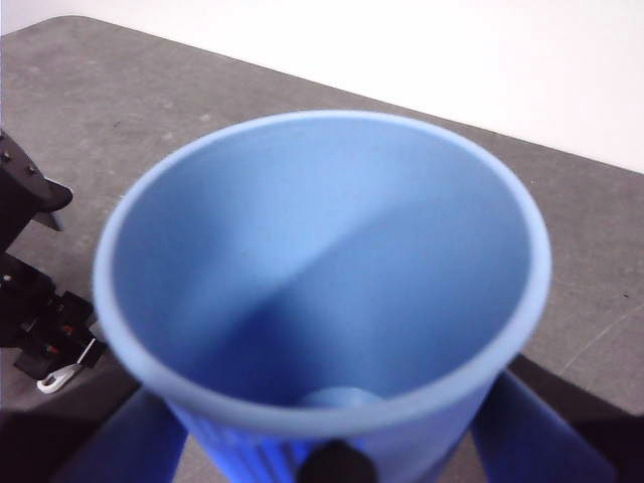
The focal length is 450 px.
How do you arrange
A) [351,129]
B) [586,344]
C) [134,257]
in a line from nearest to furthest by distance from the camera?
[134,257], [351,129], [586,344]

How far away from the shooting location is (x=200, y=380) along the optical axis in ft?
0.368

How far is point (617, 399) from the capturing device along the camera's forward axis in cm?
42.1

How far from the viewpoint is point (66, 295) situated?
366mm

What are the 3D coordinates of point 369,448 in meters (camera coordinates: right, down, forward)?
(0.006, 0.029, 0.064)

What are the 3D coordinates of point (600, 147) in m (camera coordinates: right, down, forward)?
(0.410, -0.141, 0.692)

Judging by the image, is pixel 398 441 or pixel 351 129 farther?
pixel 351 129

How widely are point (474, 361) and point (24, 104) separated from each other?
2.502 feet

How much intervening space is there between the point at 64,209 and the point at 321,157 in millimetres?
491

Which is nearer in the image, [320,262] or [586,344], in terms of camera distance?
[320,262]

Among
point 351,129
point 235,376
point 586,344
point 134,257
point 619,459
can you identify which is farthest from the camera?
point 586,344

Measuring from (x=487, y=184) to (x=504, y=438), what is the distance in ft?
0.168

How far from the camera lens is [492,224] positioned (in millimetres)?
90

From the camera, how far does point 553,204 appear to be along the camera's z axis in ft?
2.032

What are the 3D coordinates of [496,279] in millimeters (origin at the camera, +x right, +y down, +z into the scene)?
(32, 8, 89)

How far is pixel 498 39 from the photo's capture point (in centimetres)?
64.7

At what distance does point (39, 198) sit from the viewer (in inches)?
11.18

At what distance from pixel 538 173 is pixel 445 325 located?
0.630 metres

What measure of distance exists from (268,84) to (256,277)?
2.308 feet

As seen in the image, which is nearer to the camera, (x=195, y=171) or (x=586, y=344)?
(x=195, y=171)

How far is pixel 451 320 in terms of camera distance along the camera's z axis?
111mm

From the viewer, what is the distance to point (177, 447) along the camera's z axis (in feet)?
0.330

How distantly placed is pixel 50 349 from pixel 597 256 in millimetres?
583
